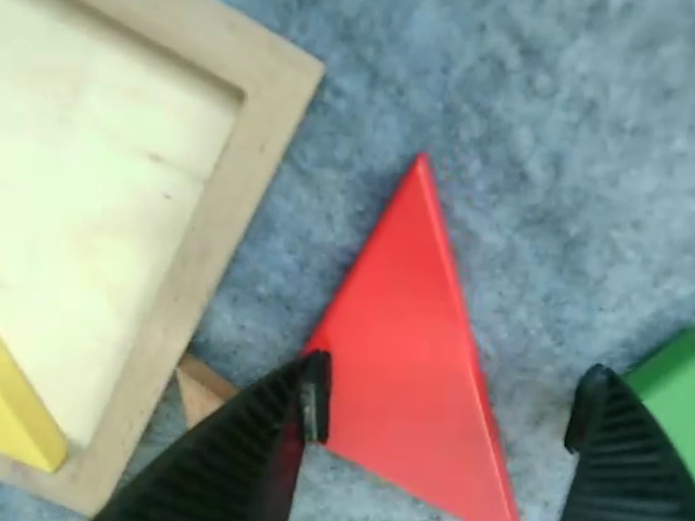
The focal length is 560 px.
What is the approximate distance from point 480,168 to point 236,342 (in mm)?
60

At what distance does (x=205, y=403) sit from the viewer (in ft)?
0.384

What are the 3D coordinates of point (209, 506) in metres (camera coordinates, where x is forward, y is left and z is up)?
(0.083, 0.020, -0.036)

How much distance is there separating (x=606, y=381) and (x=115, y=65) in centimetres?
10.0

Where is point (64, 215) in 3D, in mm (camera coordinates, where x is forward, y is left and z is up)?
(103, 51, 8)

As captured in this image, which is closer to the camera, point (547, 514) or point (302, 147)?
point (302, 147)

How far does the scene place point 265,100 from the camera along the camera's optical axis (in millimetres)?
85

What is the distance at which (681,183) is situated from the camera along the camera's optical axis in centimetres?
9.3

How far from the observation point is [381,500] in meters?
0.135

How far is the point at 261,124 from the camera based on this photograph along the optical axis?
87mm

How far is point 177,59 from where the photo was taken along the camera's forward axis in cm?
8.6

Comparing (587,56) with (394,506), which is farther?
(394,506)

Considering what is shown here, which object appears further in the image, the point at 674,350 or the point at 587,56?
the point at 674,350

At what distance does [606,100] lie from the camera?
0.088 m

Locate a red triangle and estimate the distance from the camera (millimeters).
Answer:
(414, 350), 109 millimeters

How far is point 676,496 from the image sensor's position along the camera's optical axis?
0.080 m

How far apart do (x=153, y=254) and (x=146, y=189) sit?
0.041ft
